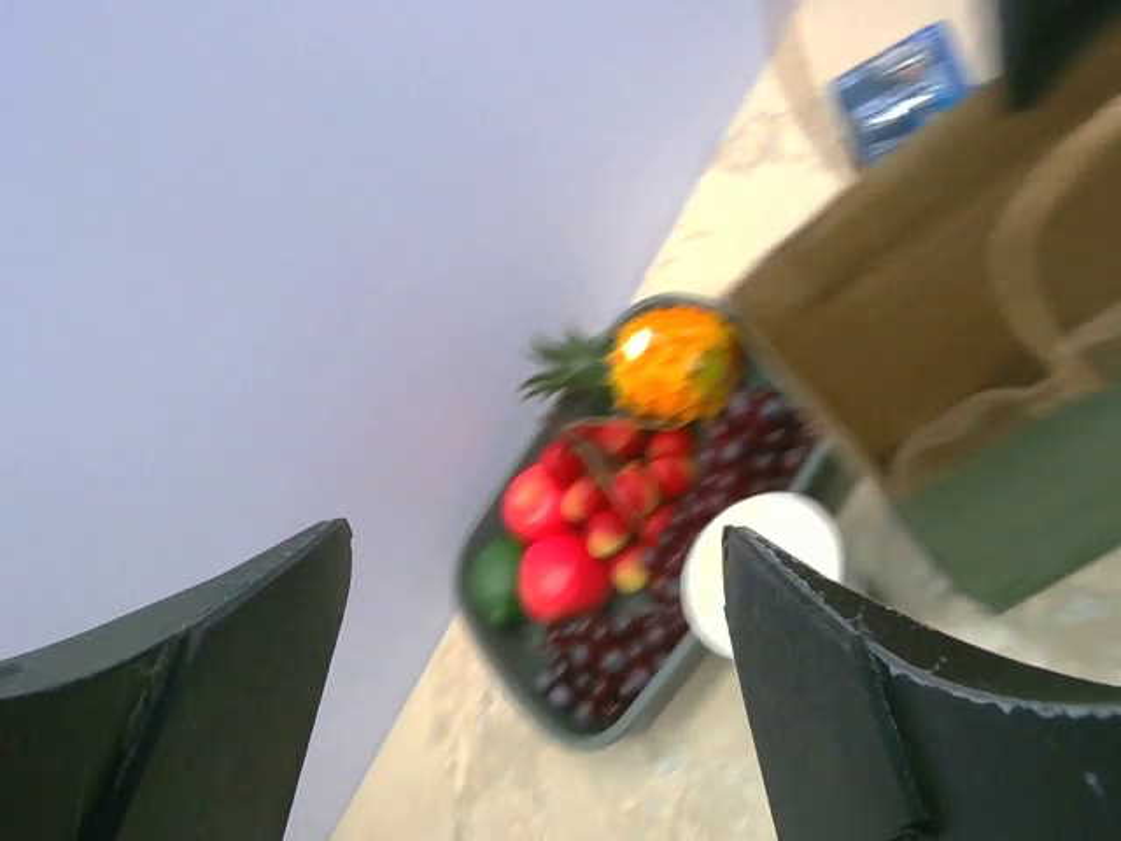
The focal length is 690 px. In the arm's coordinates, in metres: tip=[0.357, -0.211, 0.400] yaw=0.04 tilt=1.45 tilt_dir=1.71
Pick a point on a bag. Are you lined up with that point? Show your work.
Bag: pixel (939, 316)
Spot straight below the gripper: (970, 740)
Gap right in the picture ≈ 0.075 m, after correcting for the viewing angle (in raw pixels, the point is left of the landing spot)
Gap up in the picture ≈ 0.170 m
Picture right, in the arm's axes = (cos(yaw), sin(yaw)) = (cos(0.04), sin(0.04)) = (0.999, 0.040)
Picture up, in the arm's axes = (-sin(yaw), cos(yaw)) = (-0.040, 0.999)
Move = gap right * picture right + gap up * picture up = 0.075 * (0.999, 0.040) + 0.170 * (-0.040, 0.999) = (0.068, 0.173) m
Goal = tip + move = (0.357, -0.211) + (0.068, 0.173) = (0.425, -0.038) m
Distance to move = sqrt(0.068^2 + 0.173^2) = 0.186 m
Lined up (within 0.02 m)? 0.186 >= 0.02, so no
